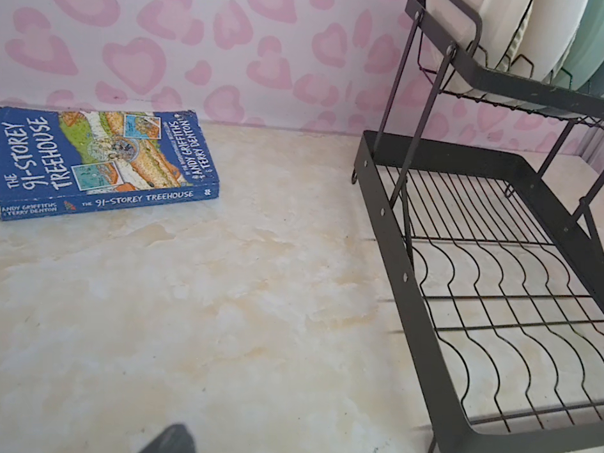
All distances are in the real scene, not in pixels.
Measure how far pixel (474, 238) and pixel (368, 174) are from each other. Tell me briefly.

Approximately 17.2cm.

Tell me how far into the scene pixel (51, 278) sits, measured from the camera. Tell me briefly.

That's 43.3cm.

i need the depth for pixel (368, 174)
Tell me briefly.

Roughly 54.5cm.

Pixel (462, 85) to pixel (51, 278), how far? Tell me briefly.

They're about 40.0cm apart.

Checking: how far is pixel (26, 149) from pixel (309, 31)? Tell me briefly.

Somewhere around 37.2cm.

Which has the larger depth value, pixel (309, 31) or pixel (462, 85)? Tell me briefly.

Pixel (309, 31) is further away.

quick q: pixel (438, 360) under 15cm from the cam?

nope

